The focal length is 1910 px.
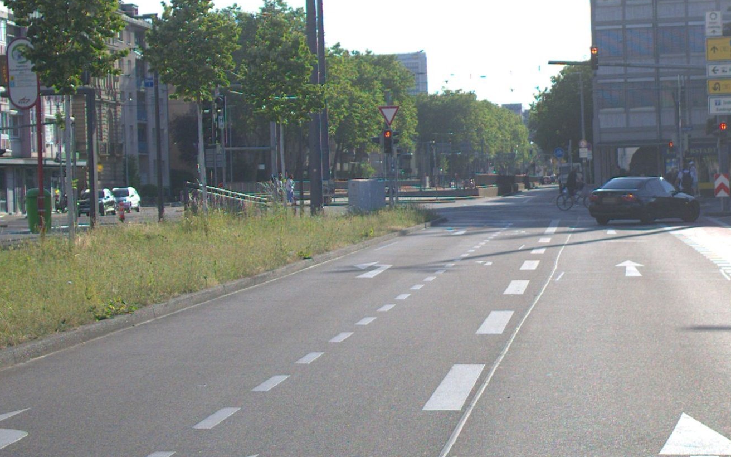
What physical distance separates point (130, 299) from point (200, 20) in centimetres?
1920

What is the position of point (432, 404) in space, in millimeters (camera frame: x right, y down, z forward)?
(451, 1179, 12875)

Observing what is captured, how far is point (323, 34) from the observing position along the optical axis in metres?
48.8

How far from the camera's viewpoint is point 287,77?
158 ft

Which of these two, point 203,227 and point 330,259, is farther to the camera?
point 203,227

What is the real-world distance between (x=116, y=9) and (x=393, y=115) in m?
39.8

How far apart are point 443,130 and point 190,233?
1302 inches

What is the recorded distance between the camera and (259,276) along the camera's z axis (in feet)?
87.3

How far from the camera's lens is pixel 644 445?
10.8 metres

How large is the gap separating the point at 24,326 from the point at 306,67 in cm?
3123

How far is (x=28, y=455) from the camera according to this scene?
35.4 ft

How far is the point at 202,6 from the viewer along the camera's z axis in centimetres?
3820

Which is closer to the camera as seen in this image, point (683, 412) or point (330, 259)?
point (683, 412)

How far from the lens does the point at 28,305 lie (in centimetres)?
2003

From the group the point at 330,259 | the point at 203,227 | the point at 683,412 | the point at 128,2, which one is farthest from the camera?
the point at 203,227

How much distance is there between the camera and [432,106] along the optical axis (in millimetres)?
67613

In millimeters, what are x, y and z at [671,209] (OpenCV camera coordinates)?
(9002, -541, 56052)

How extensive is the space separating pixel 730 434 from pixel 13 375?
20.0ft

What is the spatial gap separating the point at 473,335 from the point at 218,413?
243 inches

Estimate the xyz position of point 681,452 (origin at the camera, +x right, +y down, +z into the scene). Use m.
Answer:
(1.74, 1.23, 10.52)

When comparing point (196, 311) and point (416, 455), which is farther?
point (196, 311)

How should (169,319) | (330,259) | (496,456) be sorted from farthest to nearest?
(330,259), (169,319), (496,456)

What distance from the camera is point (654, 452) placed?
10544 mm
